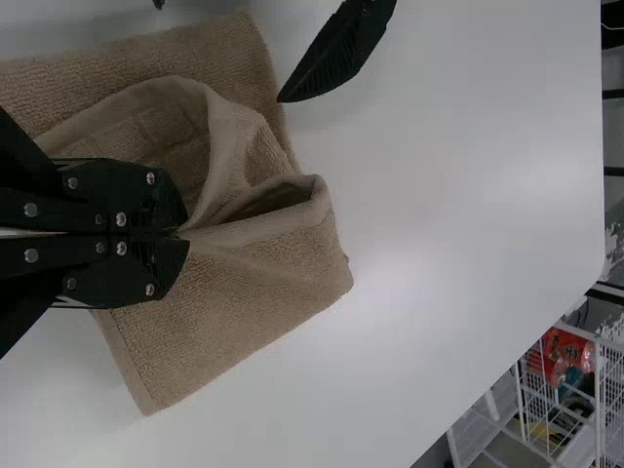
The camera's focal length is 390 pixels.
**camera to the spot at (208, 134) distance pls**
26.7 cm.

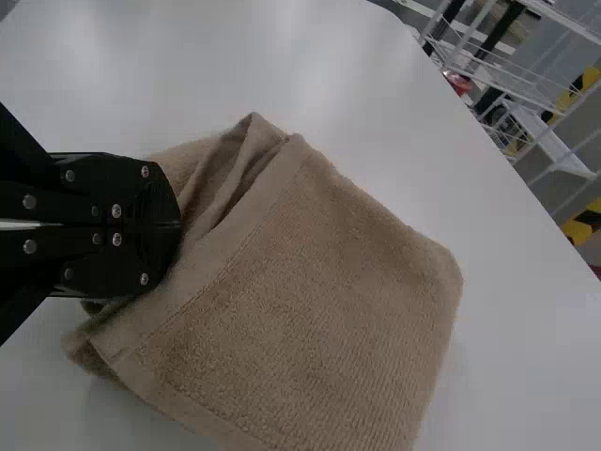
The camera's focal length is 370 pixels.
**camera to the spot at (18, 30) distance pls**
31.0 cm.

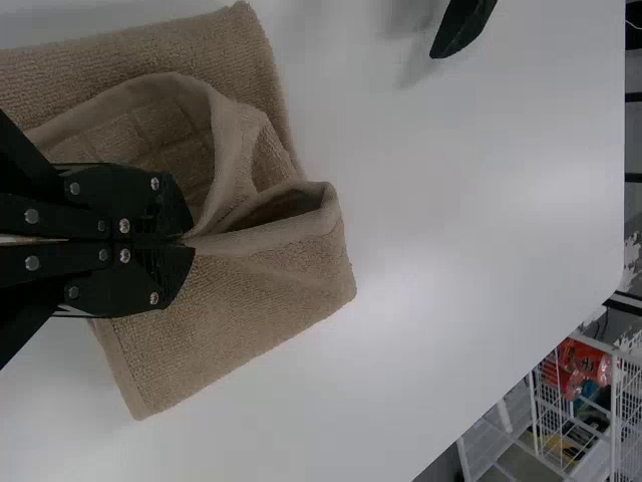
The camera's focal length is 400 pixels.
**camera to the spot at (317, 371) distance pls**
36.6 cm.

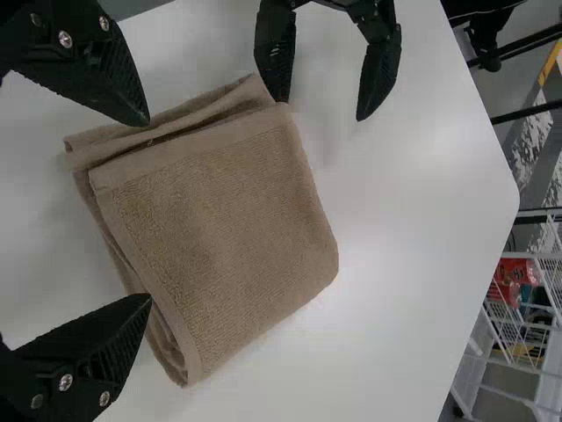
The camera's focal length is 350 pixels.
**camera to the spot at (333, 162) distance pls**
41.3 cm.

